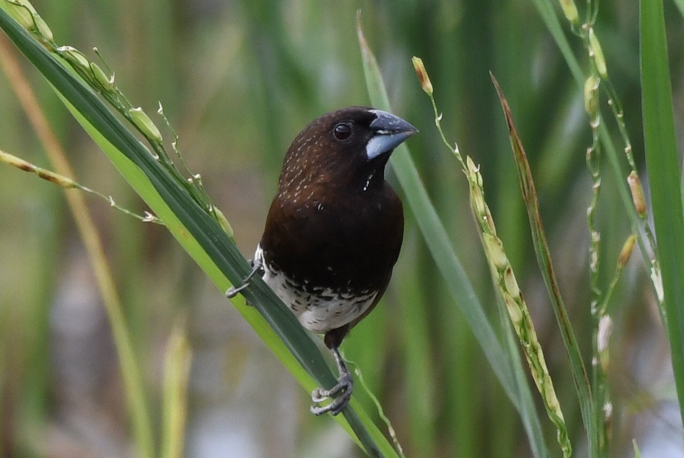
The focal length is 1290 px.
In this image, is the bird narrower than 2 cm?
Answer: no
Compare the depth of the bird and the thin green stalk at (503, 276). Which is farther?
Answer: bird
